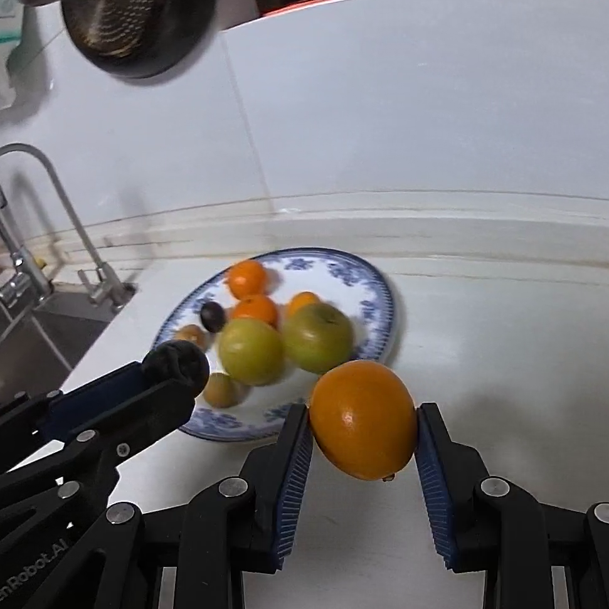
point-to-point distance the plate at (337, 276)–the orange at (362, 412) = 25.5 cm.
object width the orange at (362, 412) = 3.2 cm.
